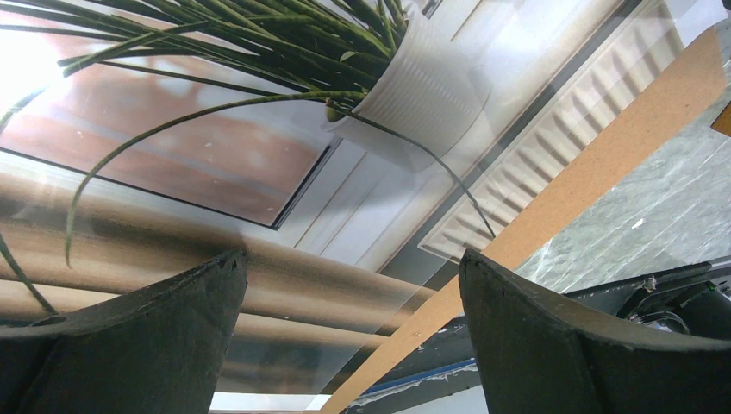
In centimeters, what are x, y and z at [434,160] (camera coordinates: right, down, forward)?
(2.8, -1.9, 14.8)

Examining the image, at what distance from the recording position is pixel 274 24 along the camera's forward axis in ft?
0.33

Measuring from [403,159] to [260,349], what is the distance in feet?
0.41

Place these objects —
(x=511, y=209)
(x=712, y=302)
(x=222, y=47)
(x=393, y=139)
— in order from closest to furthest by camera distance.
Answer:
(x=222, y=47) → (x=393, y=139) → (x=511, y=209) → (x=712, y=302)

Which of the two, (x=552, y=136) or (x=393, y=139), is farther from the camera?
(x=552, y=136)

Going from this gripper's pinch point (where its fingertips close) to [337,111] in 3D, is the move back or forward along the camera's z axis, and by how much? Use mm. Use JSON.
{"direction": "back", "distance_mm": 28}

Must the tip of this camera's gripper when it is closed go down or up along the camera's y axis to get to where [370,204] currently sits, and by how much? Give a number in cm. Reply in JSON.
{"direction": "up", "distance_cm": 1.9}

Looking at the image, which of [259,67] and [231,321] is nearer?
[259,67]

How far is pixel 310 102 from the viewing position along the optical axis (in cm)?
11.7

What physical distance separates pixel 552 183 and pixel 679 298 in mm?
342

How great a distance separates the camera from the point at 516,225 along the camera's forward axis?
195 millimetres

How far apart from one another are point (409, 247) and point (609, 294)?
0.27 meters

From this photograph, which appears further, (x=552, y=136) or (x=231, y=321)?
(x=552, y=136)

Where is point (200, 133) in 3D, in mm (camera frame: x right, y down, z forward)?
(-49, -23, 112)

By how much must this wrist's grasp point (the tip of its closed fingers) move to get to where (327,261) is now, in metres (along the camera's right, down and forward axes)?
(-0.010, 0.006, 0.016)

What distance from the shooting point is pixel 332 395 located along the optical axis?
251 mm

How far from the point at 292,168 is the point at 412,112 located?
4.6 centimetres

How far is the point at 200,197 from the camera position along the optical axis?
126 mm

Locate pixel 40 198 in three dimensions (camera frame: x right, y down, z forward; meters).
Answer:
(-0.096, -0.003, 0.109)

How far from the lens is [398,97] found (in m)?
0.12

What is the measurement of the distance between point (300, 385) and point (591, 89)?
0.22 meters

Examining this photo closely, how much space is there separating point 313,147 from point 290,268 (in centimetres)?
6.0

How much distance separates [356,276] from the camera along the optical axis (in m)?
0.18

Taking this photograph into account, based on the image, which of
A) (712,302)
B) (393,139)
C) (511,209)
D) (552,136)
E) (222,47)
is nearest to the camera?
(222,47)

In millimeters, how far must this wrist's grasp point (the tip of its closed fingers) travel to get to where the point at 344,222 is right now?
13

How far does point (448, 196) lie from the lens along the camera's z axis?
0.16m

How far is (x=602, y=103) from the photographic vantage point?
159mm
